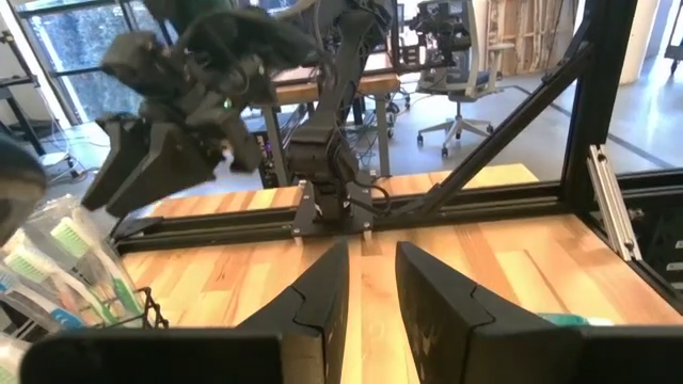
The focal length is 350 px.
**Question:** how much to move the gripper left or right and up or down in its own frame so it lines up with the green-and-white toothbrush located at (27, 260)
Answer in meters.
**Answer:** The alignment correction needed for the green-and-white toothbrush located at (27, 260) in the gripper's own frame is 0.243 m to the left and 0.075 m down.

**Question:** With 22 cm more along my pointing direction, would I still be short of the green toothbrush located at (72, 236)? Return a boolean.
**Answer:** false

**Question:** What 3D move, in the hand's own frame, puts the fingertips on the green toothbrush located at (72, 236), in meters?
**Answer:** In the gripper's frame, the offset from the fingertips to the green toothbrush located at (72, 236) is 0.232 m to the left, 0.071 m down and 0.153 m forward.

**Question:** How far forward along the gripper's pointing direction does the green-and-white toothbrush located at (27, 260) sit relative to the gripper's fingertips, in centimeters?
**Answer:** Approx. 12.2 cm.

